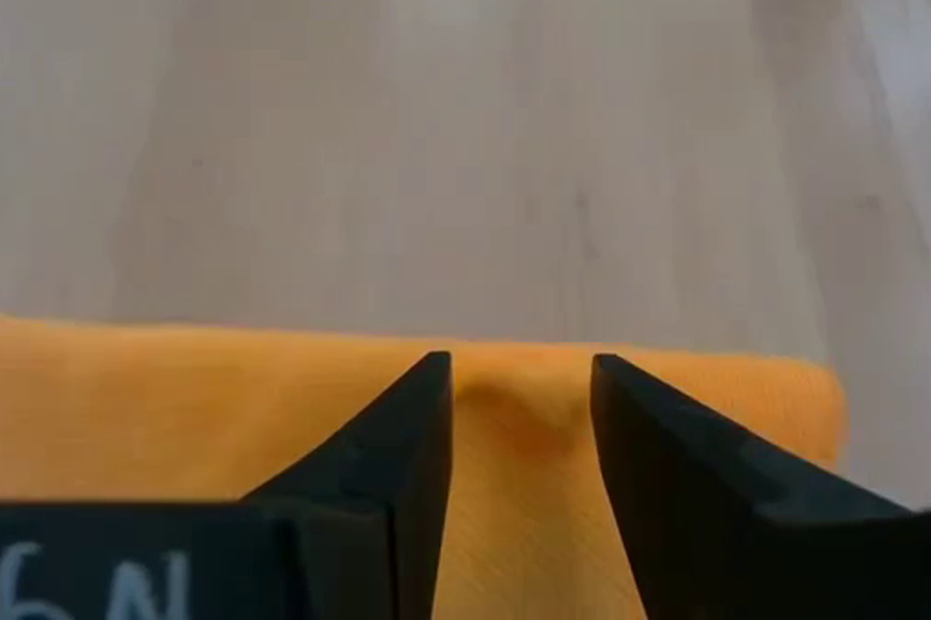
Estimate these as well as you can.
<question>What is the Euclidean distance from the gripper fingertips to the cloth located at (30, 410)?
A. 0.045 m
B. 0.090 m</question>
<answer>B</answer>
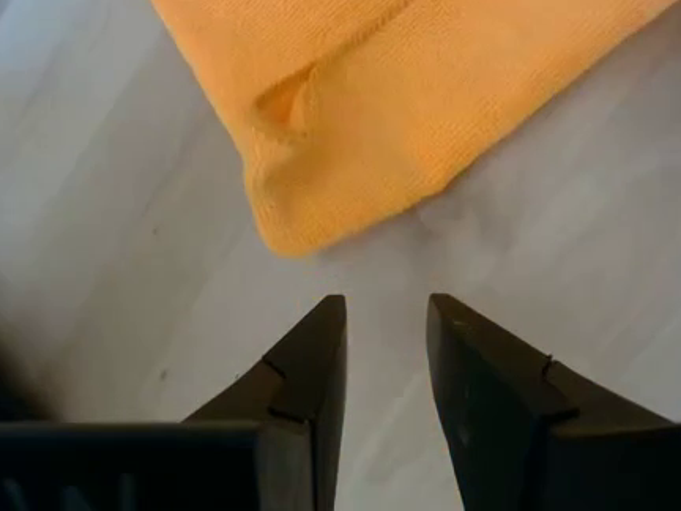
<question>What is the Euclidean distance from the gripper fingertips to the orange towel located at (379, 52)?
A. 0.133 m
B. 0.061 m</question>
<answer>A</answer>
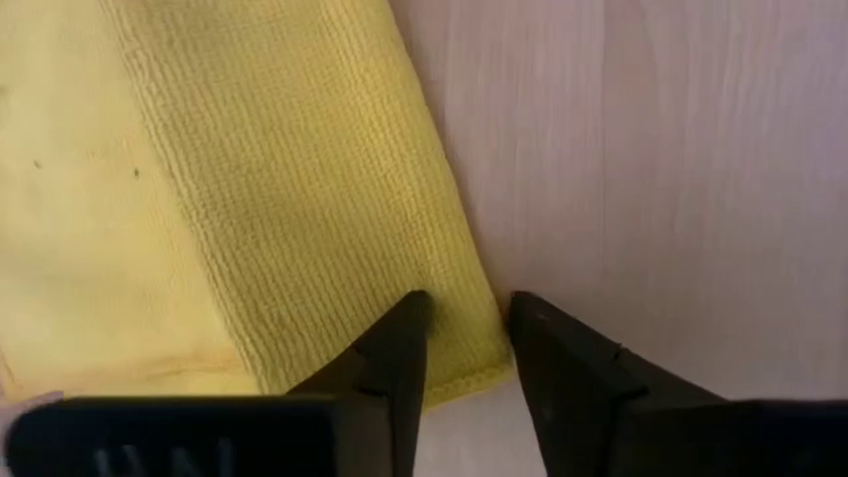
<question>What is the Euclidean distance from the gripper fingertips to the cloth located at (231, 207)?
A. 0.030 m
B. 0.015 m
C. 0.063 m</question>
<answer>C</answer>
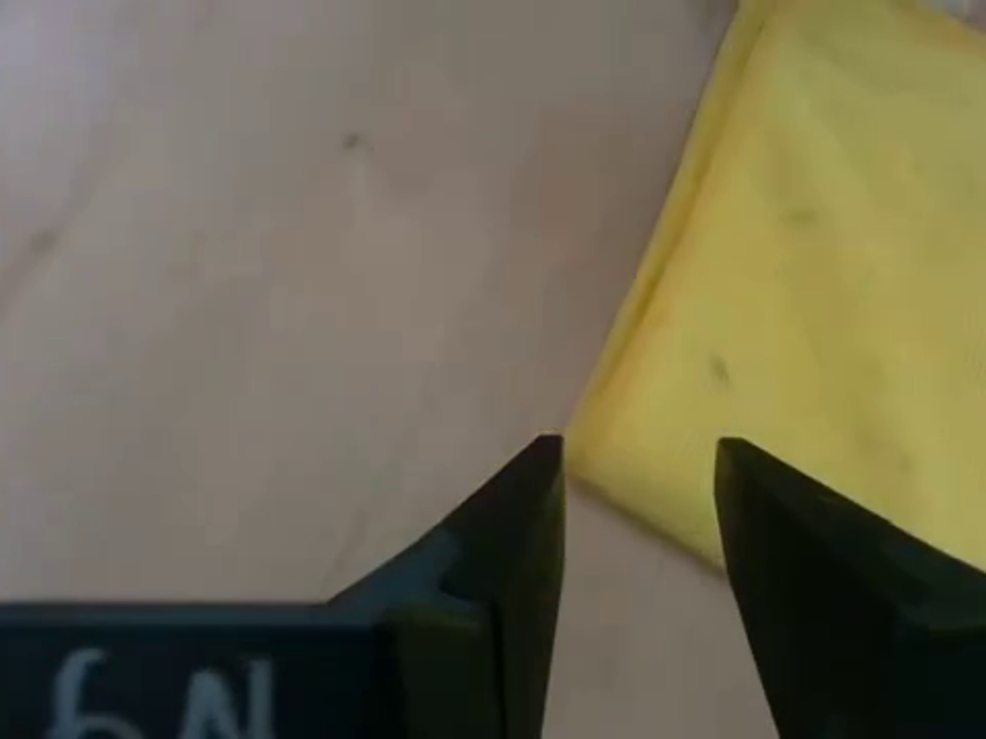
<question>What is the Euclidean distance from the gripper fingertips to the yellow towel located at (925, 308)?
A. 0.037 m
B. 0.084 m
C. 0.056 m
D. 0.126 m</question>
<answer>D</answer>
